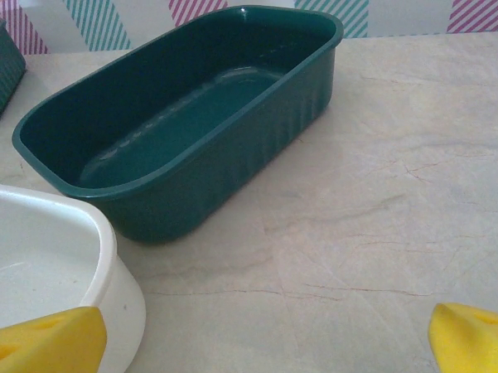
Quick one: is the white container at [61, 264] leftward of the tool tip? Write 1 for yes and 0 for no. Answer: 1
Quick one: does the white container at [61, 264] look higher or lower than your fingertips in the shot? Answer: higher
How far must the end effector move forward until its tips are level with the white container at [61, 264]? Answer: 4.3 in
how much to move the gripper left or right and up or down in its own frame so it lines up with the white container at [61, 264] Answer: left by 5.4 in and down by 2.5 in
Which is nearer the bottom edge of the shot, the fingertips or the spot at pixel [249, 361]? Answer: the spot at pixel [249, 361]
